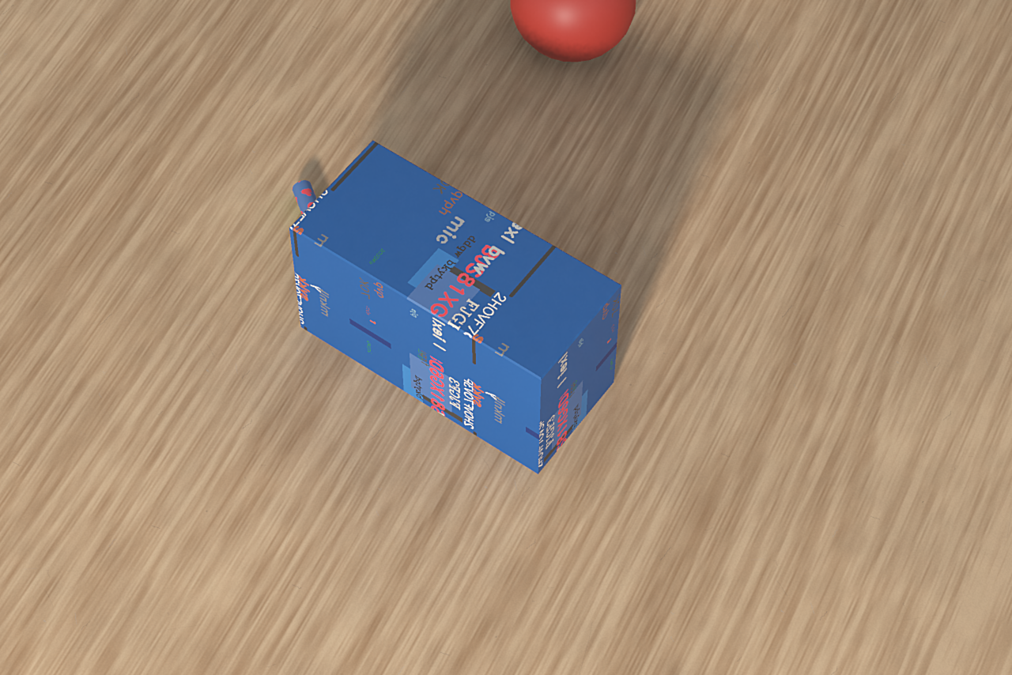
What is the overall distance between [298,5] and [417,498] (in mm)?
329

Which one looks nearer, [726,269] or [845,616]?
[845,616]

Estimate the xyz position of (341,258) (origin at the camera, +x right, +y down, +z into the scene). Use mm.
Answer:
(-79, -38, 1175)

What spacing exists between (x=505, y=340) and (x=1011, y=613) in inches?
10.91

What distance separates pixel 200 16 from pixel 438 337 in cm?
30.7

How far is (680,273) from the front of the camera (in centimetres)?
127.9

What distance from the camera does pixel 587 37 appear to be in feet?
4.321

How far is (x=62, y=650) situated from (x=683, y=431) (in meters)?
0.324

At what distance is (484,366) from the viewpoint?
3.815ft

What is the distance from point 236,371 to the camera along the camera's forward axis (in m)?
1.244

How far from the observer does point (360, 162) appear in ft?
3.958

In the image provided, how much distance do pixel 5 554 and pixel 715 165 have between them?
430 millimetres

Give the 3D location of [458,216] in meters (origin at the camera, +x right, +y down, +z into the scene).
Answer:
(-0.023, -0.059, 1.189)

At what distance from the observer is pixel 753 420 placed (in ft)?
4.031

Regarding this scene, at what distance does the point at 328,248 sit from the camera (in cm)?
117.7

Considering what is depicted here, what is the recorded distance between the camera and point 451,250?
1.177m

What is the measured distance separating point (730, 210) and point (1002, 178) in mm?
149

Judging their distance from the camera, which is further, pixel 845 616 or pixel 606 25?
pixel 606 25

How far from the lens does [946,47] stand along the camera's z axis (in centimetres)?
136.5

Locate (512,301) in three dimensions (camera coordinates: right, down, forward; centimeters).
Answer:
(0.3, -1.7, 116.1)
